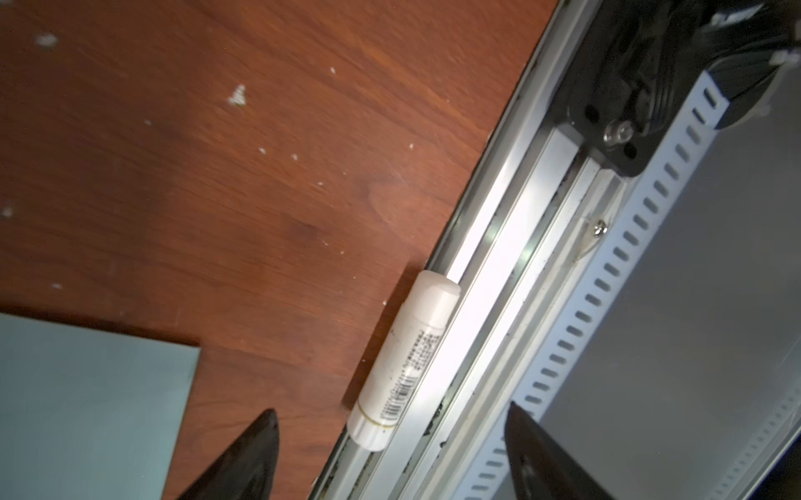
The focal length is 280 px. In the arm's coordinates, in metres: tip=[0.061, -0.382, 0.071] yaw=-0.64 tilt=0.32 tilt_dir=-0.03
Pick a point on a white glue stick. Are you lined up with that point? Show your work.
White glue stick: pixel (403, 359)
Spot straight below the gripper: (359, 324)
Gap right in the picture ≈ 0.019 m
Gap up in the picture ≈ -0.010 m
Picture right, in the arm's axes = (cos(yaw), sin(yaw)) = (cos(-0.64), sin(-0.64)) = (0.802, -0.597)
Picture up, in the arm's axes = (-sin(yaw), cos(yaw)) = (0.597, 0.802)
Move = gap right * picture right + gap up * picture up = 0.019 * (0.802, -0.597) + (-0.010) * (0.597, 0.802) = (0.009, -0.019) m
Goal = tip + move = (0.061, -0.382) + (0.009, -0.019) = (0.070, -0.401) m
Distance to move = sqrt(0.009^2 + (-0.019)^2) = 0.021 m
Lined up (within 0.02 m)? 0.021 >= 0.02, so no
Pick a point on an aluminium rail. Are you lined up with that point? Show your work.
Aluminium rail: pixel (499, 259)
Spot straight below the gripper: (359, 324)
Gap right in the picture ≈ 0.085 m
Gap up in the picture ≈ 0.028 m
Picture right, in the arm's axes = (cos(yaw), sin(yaw)) = (cos(-0.64), sin(-0.64)) = (0.802, -0.597)
Picture up, in the arm's axes = (-sin(yaw), cos(yaw)) = (0.597, 0.802)
Move = gap right * picture right + gap up * picture up = 0.085 * (0.802, -0.597) + 0.028 * (0.597, 0.802) = (0.085, -0.028) m
Goal = tip + move = (0.061, -0.382) + (0.085, -0.028) = (0.146, -0.410) m
Distance to move = sqrt(0.085^2 + (-0.028)^2) = 0.089 m
Lined up (within 0.02 m)? 0.089 >= 0.02, so no
